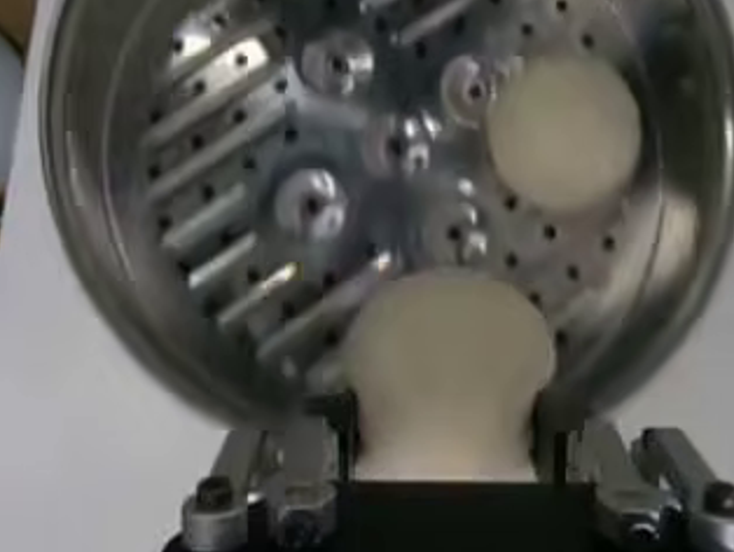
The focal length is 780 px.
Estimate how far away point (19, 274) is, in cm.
49.9
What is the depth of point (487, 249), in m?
0.388
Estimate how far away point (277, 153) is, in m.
0.380
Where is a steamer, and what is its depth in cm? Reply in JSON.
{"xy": [153, 52], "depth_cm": 37.9}
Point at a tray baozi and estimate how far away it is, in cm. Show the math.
Location: (559, 127)
Endpoints: (564, 52), (564, 214)
Span in pixels = 214 - 52 = 162 px
Real span ~ 7.7 cm
Distance from the camera = focal length * real span / span in pixels = 780 * 7.7 / 162 = 37.1 cm
